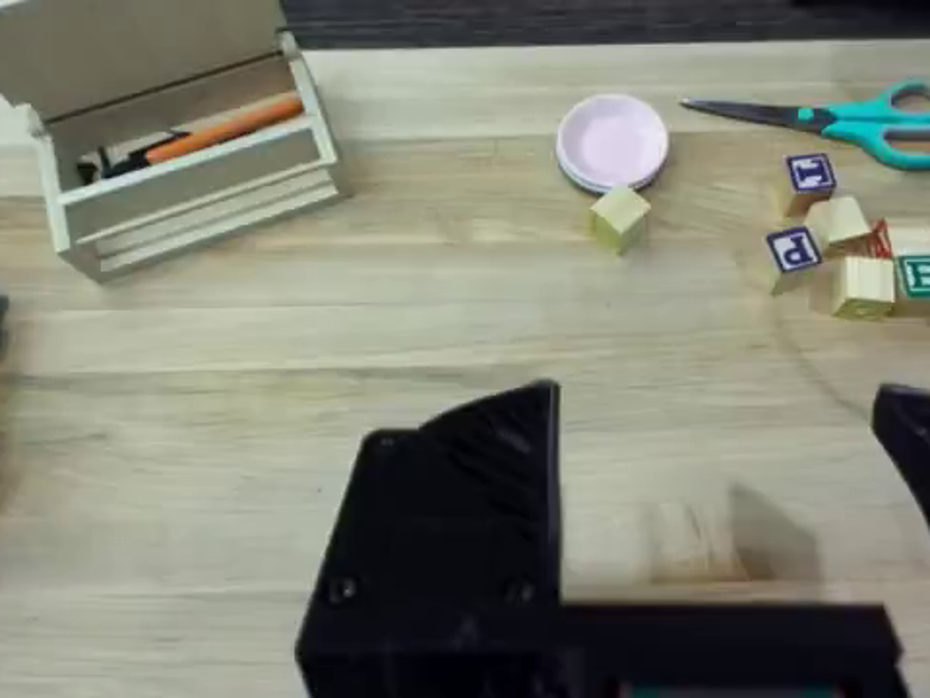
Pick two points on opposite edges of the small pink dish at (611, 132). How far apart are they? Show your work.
Physical size ~ 7.9 cm
Edges: (558, 142), (667, 142)
Size in pixels = 667 - 558 = 109 px
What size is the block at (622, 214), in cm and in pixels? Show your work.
Physical size ~ 4.0 cm
Edges: (601, 241), (639, 195)
Size in pixels = sqrt((639 - 601)**2 + (241 - 195)**2) = 60 px
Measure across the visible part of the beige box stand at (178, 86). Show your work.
Physical size ~ 19.0 cm
Edges: (33, 137), (295, 46)
Size in pixels = sqrt((295 - 33)**2 + (137 - 46)**2) = 277 px
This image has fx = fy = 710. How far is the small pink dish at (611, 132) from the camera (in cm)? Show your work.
Depth = focal length * physical size / size in pixels = 710 * 7.9 / 109 = 51.5 cm
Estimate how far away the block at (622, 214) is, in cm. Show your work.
Depth = focal length * physical size / size in pixels = 710 * 4.0 / 60 = 47.3 cm
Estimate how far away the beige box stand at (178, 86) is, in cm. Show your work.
Depth = focal length * physical size / size in pixels = 710 * 19.0 / 277 = 48.7 cm
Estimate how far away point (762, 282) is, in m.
0.485
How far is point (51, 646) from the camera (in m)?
0.403
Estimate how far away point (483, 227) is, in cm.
50.6
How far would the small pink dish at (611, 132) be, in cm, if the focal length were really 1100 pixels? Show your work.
Depth = focal length * physical size / size in pixels = 1100 * 7.9 / 109 = 79.7 cm
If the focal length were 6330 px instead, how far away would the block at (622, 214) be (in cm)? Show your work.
Depth = focal length * physical size / size in pixels = 6330 * 4.0 / 60 = 422.0 cm
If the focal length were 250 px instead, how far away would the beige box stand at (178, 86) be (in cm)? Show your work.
Depth = focal length * physical size / size in pixels = 250 * 19.0 / 277 = 17.1 cm
